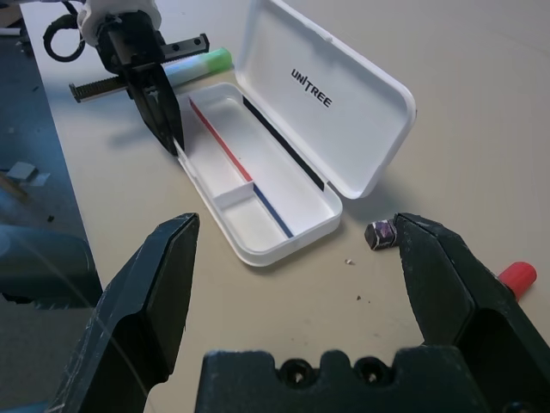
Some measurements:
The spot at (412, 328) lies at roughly 0.215 meters from the camera.
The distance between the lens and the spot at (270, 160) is 0.311 meters.
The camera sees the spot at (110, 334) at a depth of 0.069 meters.
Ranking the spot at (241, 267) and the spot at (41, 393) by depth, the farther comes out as the spot at (41, 393).
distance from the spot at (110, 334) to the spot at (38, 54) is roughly 0.522 meters
